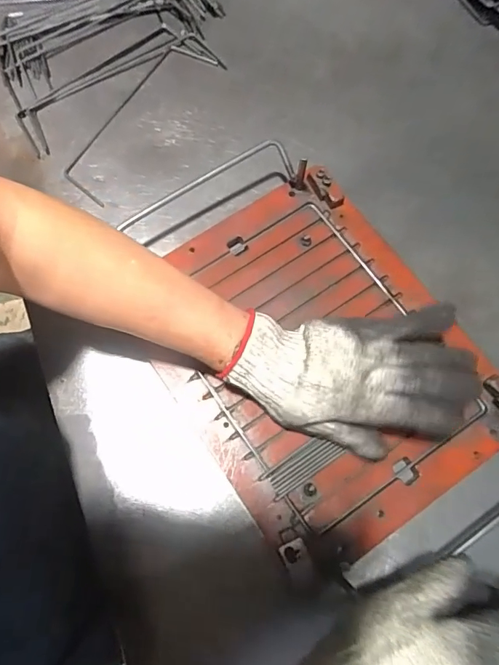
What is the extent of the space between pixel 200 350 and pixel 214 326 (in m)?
0.022

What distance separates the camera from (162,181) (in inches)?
18.84

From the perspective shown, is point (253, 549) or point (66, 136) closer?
point (253, 549)

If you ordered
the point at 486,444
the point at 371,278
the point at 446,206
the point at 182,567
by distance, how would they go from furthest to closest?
the point at 446,206, the point at 371,278, the point at 486,444, the point at 182,567

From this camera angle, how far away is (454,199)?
0.500m

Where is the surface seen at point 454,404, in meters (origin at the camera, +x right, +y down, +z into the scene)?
(0.151, 0.054, 0.361)

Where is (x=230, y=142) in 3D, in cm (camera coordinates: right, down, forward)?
(-2.1, -19.5, 50.0)

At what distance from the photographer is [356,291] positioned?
442 millimetres

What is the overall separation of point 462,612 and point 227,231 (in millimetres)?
346

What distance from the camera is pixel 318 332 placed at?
364 mm

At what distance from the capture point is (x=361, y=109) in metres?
0.519

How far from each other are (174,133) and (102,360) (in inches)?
9.85

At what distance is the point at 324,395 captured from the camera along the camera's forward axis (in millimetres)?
354

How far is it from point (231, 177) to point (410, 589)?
0.383 m

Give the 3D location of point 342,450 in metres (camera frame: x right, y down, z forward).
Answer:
(0.074, 0.096, 0.386)

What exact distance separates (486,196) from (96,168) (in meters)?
0.395

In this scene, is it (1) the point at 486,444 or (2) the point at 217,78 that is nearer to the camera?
(1) the point at 486,444

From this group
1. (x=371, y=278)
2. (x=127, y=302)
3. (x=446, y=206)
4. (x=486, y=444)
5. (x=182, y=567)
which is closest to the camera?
(x=127, y=302)

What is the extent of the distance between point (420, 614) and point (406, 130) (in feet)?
1.467

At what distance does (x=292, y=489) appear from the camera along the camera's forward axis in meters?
0.377

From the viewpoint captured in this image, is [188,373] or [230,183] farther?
[230,183]

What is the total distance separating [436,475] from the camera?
1.287ft

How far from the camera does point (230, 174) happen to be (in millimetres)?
481
